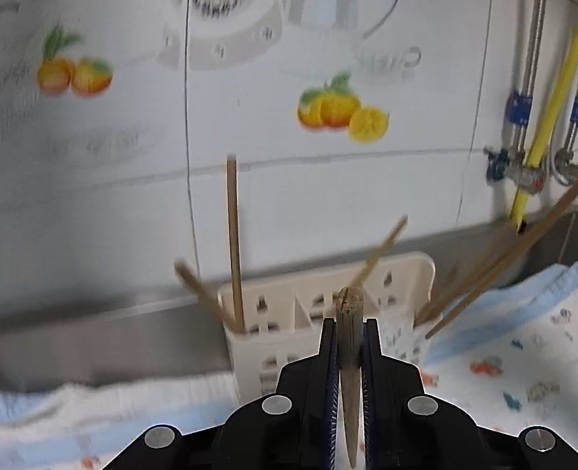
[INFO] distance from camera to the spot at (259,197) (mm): 355
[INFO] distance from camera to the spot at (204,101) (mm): 297
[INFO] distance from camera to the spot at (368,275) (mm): 346
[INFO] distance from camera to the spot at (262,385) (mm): 291
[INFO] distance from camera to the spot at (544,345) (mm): 409
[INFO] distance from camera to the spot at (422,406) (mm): 75
